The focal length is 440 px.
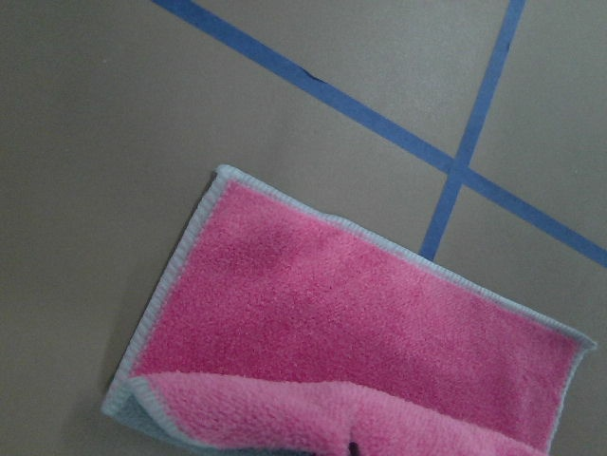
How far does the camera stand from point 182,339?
0.649 ft

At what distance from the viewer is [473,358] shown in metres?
0.245

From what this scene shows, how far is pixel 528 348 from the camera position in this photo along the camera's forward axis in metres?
0.256

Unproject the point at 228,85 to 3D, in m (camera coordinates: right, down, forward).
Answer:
(-0.036, -0.068, 0.209)

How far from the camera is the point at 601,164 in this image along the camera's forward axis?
280 millimetres

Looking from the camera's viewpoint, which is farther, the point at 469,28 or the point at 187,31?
the point at 469,28

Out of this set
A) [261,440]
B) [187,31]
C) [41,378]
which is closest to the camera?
[261,440]

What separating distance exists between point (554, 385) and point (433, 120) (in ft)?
0.565

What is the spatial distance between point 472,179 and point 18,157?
0.225 metres

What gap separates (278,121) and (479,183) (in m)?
0.121

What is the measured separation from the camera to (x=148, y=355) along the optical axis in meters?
0.194

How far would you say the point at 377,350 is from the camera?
8.92 inches

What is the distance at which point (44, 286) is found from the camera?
0.183m

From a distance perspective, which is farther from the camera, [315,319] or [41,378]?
[315,319]

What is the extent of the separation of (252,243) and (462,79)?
6.00 inches

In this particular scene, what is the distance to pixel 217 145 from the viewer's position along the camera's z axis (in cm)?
20.7

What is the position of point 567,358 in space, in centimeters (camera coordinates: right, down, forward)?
(15.9, 7.7, 26.4)

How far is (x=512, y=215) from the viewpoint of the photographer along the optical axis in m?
0.257

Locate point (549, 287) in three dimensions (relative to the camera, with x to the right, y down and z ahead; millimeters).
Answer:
(148, 34, 264)

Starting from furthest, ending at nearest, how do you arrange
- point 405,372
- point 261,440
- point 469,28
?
point 469,28 > point 405,372 > point 261,440

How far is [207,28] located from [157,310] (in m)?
0.132

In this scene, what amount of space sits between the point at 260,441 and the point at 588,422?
229 millimetres

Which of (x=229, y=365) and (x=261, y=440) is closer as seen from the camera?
(x=261, y=440)
